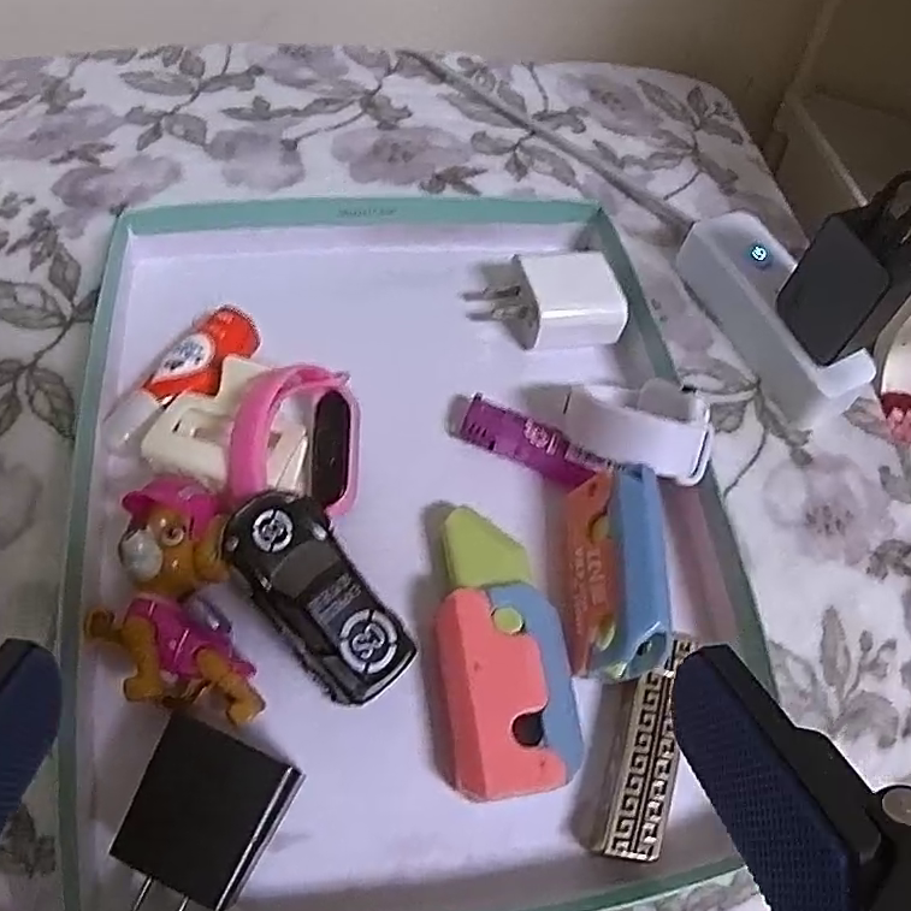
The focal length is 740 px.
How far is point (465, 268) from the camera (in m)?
0.344
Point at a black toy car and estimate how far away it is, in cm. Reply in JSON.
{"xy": [283, 550], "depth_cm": 21.7}
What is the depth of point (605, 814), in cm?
20.7
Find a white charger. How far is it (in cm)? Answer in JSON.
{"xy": [563, 301], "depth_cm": 30.1}
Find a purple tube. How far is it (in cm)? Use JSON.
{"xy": [490, 425], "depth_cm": 28.3}
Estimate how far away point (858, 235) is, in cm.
24.5
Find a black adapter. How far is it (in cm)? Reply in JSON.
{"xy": [864, 262], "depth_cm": 24.5}
